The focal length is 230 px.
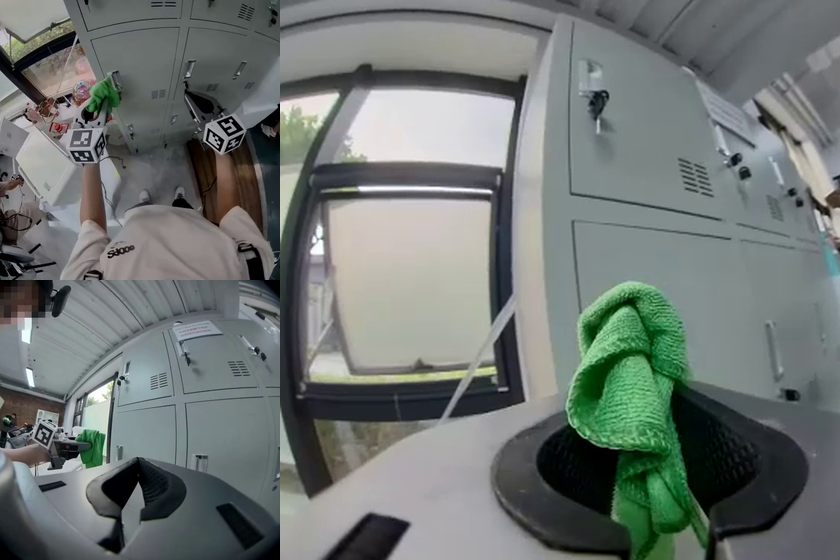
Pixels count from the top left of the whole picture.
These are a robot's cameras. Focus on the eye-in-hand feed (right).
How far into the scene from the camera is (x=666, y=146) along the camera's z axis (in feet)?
0.972

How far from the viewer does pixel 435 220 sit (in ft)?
3.161

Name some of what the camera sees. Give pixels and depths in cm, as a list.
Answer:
- green cloth (634, 414): 7.0 cm
- grey locker doors (634, 187): 26.0 cm

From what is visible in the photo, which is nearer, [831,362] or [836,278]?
[831,362]

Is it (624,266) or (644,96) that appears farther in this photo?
(644,96)

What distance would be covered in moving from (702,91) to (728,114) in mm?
97

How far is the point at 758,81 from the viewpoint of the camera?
2.689 ft

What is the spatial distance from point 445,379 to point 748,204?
1098mm

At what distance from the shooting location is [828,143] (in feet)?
8.494

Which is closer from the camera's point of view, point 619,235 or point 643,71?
point 619,235

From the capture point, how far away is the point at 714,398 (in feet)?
0.231

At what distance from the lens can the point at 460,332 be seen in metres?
0.934

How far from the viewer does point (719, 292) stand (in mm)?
261

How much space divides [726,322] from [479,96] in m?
1.535

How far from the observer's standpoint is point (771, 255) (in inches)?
12.58

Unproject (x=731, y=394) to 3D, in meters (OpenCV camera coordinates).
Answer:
(0.065, 0.049, 0.069)

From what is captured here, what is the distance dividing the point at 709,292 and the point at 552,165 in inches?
9.91

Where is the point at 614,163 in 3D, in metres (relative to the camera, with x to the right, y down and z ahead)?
(0.061, -0.146, 0.260)
